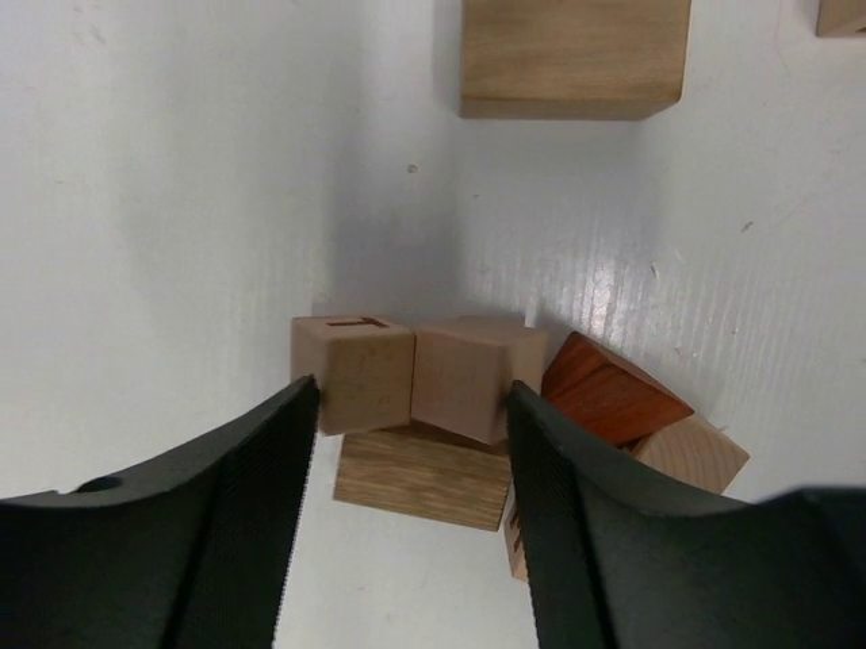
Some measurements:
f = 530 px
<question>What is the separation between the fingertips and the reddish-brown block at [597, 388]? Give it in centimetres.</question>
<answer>I'd put it at 5.5 cm.</answer>
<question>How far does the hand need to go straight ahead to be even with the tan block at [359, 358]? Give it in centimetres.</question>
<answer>I'd say 0.5 cm.</answer>
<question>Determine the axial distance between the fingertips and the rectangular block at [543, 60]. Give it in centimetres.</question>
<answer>6.1 cm.</answer>
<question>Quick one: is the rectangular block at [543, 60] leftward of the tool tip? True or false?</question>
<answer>False</answer>
